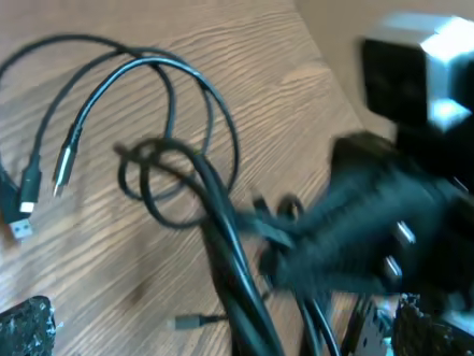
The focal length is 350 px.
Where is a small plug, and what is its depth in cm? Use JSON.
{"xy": [30, 184], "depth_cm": 24.2}
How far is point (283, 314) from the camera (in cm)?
44.4
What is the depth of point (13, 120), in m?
0.29
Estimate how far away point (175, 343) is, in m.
0.33
